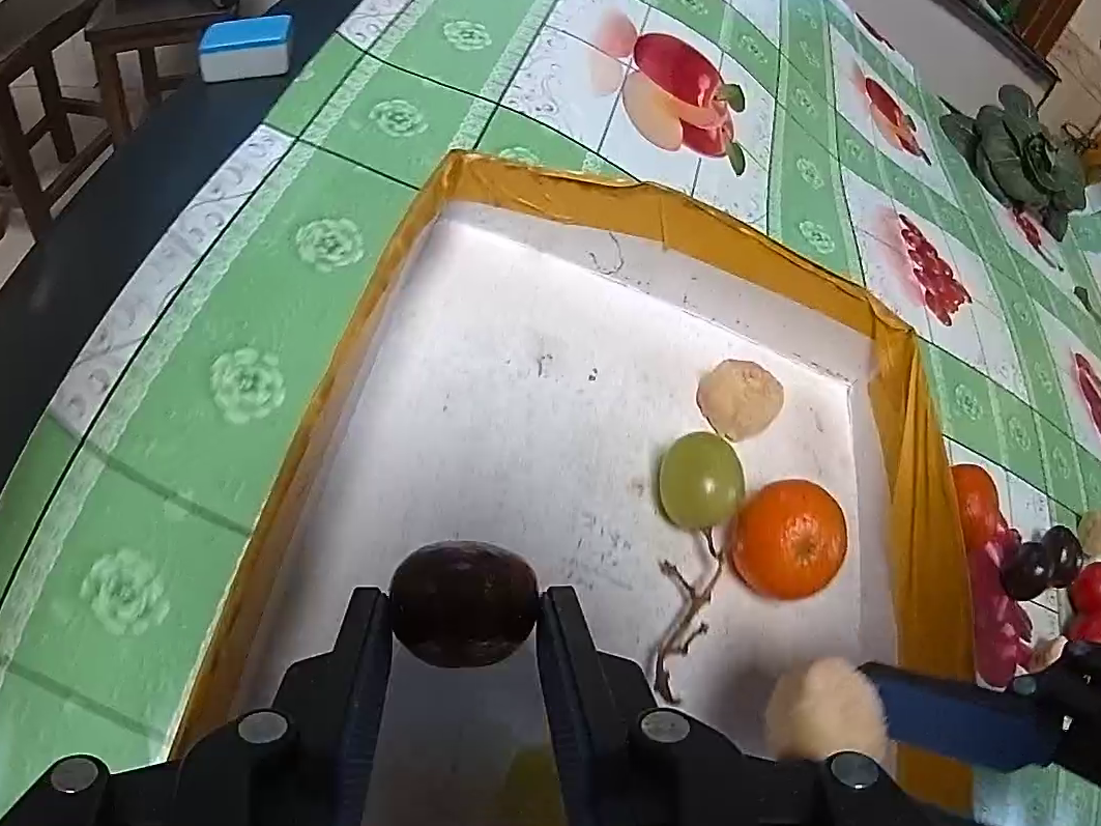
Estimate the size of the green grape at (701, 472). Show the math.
True size ≈ 2.7 cm
Endpoints: (701, 432), (701, 529)
Apparent size = 529 − 432 = 97 px
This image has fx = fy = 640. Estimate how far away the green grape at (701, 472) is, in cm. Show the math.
Depth = focal length × true size ÷ apparent size = 640 × 2.7 ÷ 97 = 17.8 cm
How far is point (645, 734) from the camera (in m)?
0.076
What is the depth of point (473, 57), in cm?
24.4
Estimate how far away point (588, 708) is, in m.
0.083
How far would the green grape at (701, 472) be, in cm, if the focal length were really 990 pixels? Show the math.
Depth = focal length × true size ÷ apparent size = 990 × 2.7 ÷ 97 = 27.6 cm
